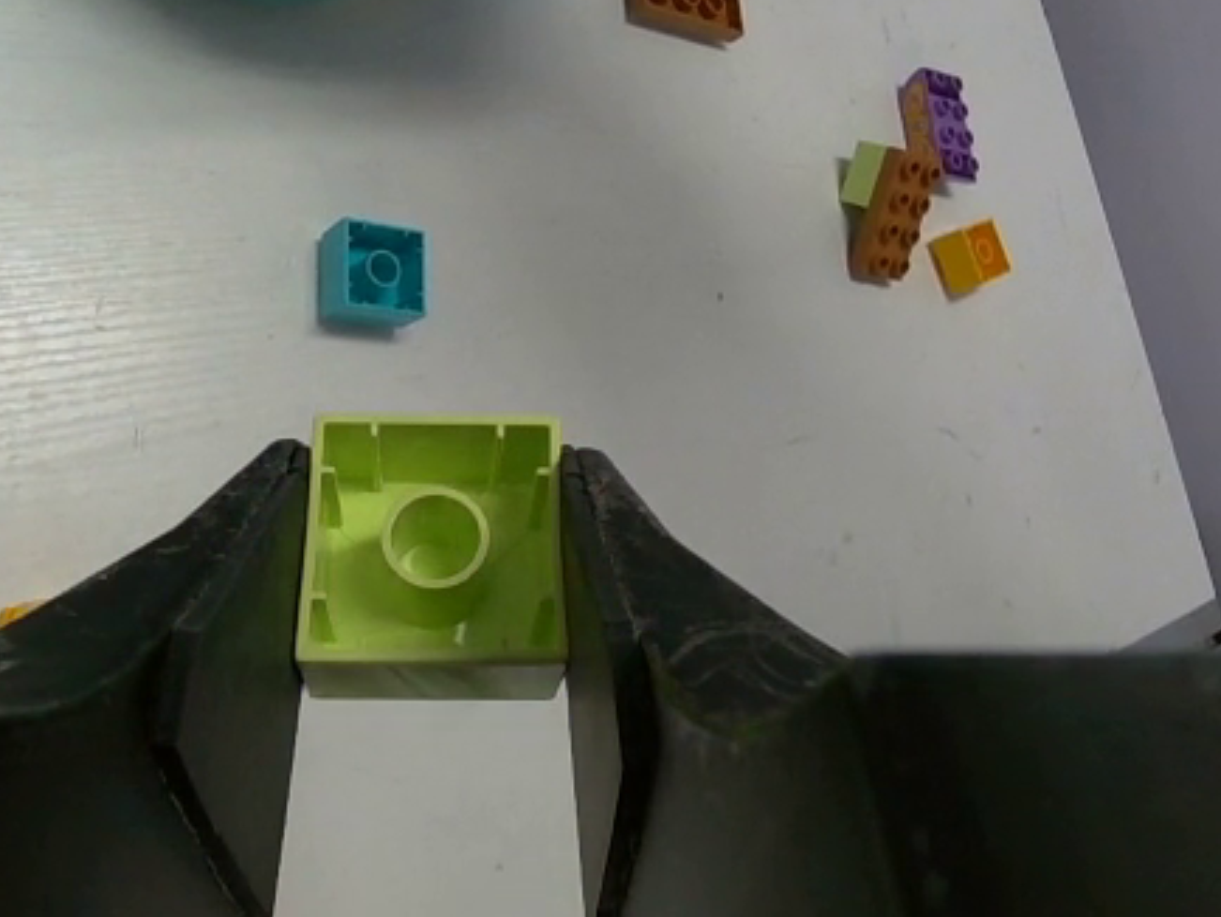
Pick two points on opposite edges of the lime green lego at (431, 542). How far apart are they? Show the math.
True size ≈ 3.5 cm
Edge pixels: (431, 420), (431, 696)
Size in the image = 696 - 420 = 276 px
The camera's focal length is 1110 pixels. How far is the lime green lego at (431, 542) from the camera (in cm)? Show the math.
Distance from the camera = focal length · true size / size in the image = 1110 · 3.5 / 276 = 14.1 cm
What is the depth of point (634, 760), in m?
0.075
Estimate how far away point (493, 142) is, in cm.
45.0
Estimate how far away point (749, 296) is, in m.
0.513
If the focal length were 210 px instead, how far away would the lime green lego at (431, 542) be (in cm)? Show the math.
Distance from the camera = focal length · true size / size in the image = 210 · 3.5 / 276 = 2.7 cm
